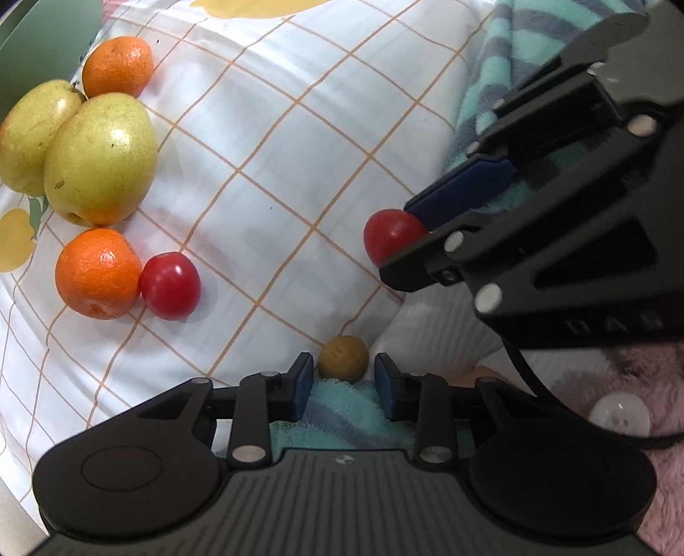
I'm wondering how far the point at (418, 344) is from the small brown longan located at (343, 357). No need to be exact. 4 cm
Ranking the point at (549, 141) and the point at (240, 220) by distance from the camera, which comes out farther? the point at (240, 220)
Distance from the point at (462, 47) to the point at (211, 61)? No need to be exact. 16 cm
